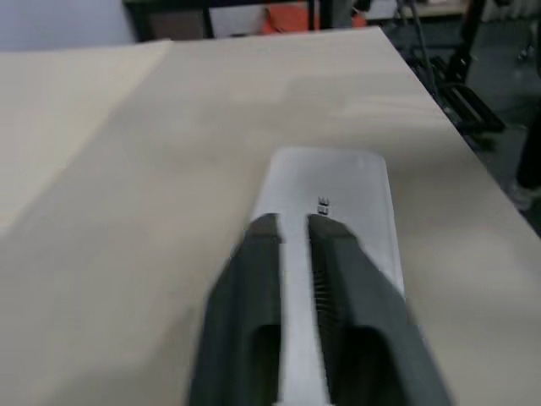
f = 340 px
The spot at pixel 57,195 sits 31.8 cm from the camera.
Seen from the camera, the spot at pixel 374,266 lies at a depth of 7.1 cm.
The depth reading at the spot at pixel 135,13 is 104.0 cm.
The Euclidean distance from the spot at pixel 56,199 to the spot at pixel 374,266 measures 33.2 cm.
